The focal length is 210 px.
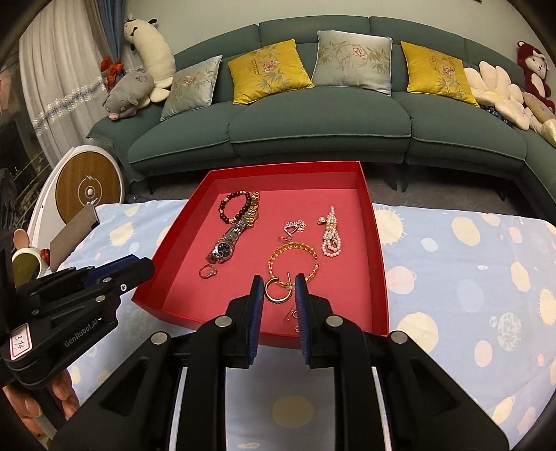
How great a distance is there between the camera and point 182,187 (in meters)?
1.22

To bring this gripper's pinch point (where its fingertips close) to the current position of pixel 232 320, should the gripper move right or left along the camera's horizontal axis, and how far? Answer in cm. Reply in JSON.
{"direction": "left", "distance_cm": 1.9}

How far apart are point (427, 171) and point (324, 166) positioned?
983 mm

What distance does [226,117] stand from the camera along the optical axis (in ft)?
2.73

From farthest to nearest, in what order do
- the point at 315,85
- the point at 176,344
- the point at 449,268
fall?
1. the point at 315,85
2. the point at 449,268
3. the point at 176,344

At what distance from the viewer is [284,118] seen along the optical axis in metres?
0.72

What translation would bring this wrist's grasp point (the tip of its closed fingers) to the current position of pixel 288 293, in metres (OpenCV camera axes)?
(0.009, 0.034, 0.084)

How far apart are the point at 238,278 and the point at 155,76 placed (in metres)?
1.77

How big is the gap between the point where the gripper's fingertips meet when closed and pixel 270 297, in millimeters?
91

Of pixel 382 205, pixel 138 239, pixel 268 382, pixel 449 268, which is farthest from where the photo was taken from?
pixel 138 239

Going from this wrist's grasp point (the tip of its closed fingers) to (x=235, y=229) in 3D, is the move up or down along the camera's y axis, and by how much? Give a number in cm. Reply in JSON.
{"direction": "up", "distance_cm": 3.0}

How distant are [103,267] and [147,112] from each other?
1.41m

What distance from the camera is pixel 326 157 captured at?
0.78 metres

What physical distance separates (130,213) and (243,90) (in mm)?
891

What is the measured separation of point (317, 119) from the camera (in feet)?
2.24

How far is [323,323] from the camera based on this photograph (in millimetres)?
77

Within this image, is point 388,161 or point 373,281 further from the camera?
point 388,161

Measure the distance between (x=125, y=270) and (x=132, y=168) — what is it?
4.047 ft

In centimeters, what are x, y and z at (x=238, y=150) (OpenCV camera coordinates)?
(-16.3, -30.4, 82.6)

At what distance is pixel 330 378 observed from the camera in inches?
5.65

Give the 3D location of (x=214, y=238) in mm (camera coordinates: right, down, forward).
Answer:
(-90, 19, 291)

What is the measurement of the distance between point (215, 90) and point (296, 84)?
0.53 metres

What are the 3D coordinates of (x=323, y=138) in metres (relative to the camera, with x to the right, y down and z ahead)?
(0.160, -0.306, 0.698)

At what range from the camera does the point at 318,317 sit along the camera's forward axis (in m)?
0.08

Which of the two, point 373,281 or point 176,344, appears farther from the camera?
point 373,281

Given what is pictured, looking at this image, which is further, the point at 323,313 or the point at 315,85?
the point at 315,85

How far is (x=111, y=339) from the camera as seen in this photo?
0.19 metres
